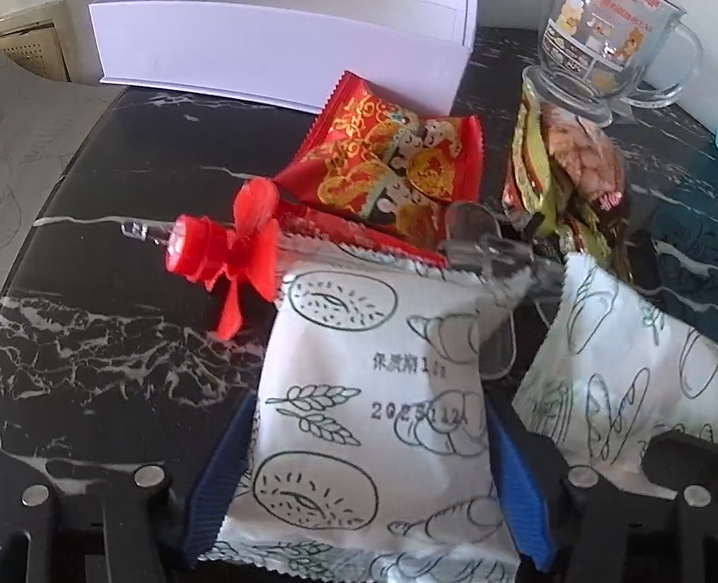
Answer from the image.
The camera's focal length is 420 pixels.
From where the picture was taken, the point at 71,322 is about 13.7 centimeters away.
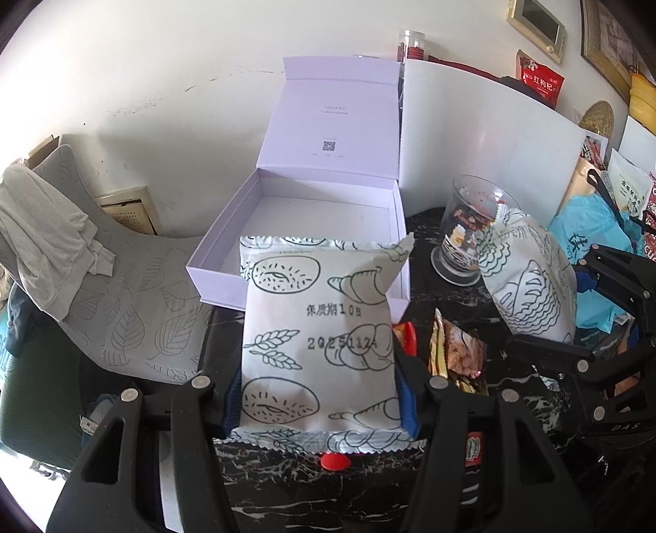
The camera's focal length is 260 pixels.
From where the picture was taken, the point at 430,168 is about 33.9 centimeters away.
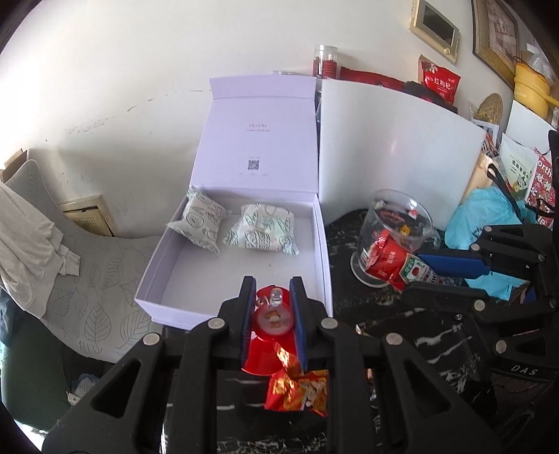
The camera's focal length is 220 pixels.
From where the picture was taken, the point at 418,194 is about 36.0 centimeters away.
